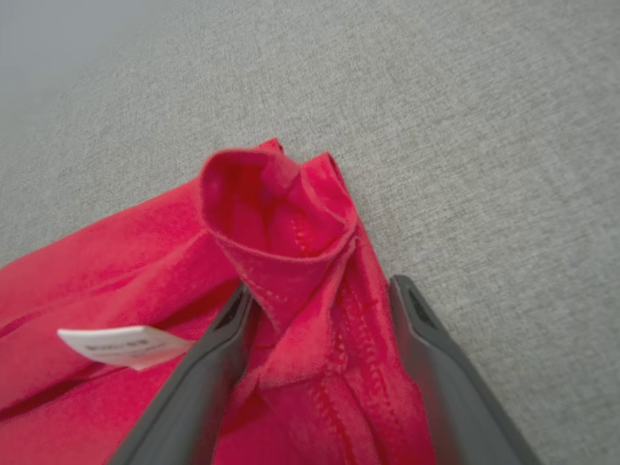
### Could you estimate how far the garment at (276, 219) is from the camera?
That's 10.5 cm.

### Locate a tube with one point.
This image doesn't seem to have a tube in it.

